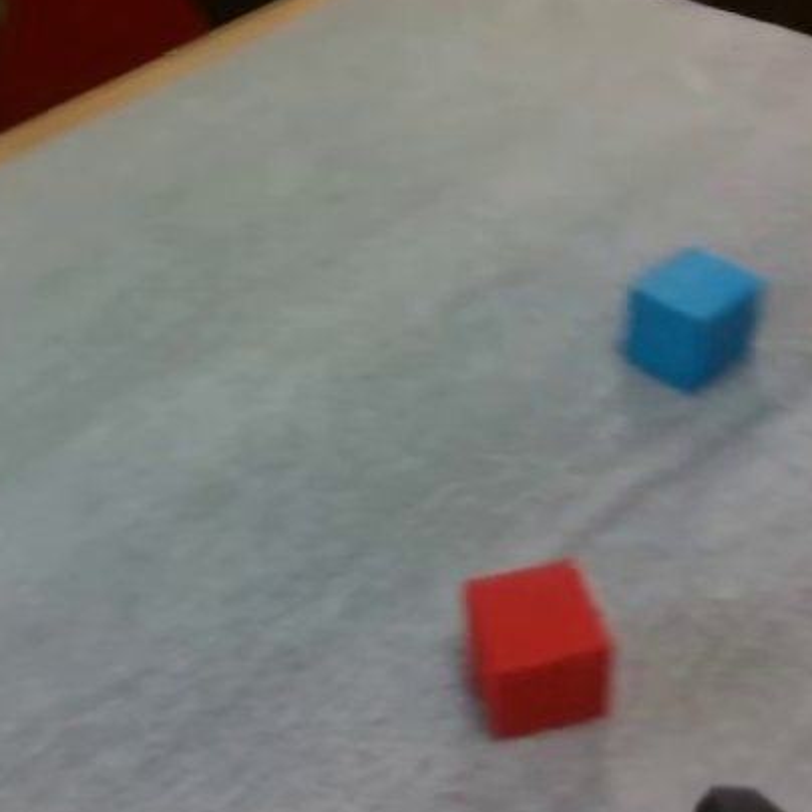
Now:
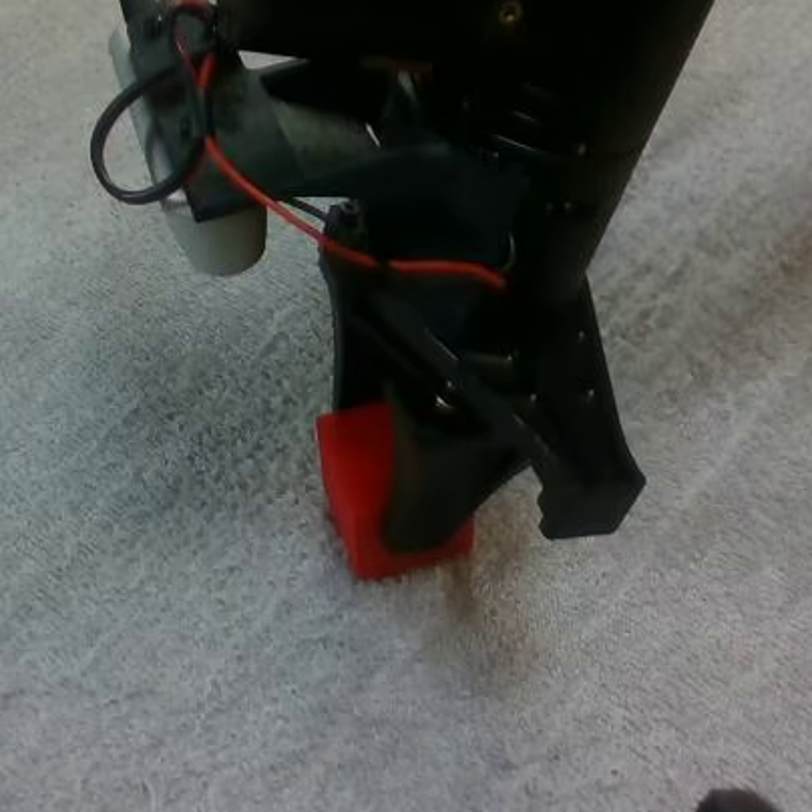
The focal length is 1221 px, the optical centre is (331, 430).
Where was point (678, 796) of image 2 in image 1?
out of view
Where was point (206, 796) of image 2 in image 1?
out of view
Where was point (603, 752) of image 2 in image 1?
out of view
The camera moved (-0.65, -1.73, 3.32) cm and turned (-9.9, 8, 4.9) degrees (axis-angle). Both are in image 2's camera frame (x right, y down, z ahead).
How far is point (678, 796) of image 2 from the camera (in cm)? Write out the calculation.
Same point in image 1: out of view, so can't triangulate
Estimated depth ≈ 33.5 cm
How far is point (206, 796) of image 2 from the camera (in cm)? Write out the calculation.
Same point in image 1: out of view, so can't triangulate
Estimated depth ≈ 34.1 cm
